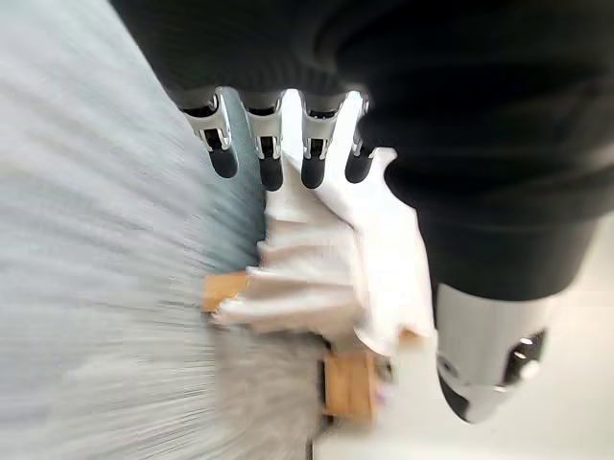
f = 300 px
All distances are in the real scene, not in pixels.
Could you work out the distance between pixel (x=575, y=68) and pixel (x=59, y=415)?
Answer: From pixel (x=575, y=68) to pixel (x=59, y=415) it is 30.4 inches.
What is the depth value of pixel (x=144, y=411)?
Answer: The distance from the camera to pixel (x=144, y=411) comes out to 27.9 inches.
Depth estimate for pixel (x=59, y=415), please.
Answer: The camera is separated from pixel (x=59, y=415) by 21.2 inches.
From the camera's point of view, is pixel (x=197, y=294) more than 60 inches away? (yes/no)
Answer: no
So how far away from us is pixel (x=161, y=330) in this picture?
Answer: The camera sees pixel (x=161, y=330) at a depth of 30.9 inches.
What's the length of the vector from pixel (x=35, y=369) to pixel (x=161, y=330)?
Answer: Straight-line distance, pixel (x=35, y=369) to pixel (x=161, y=330): 11.2 inches.
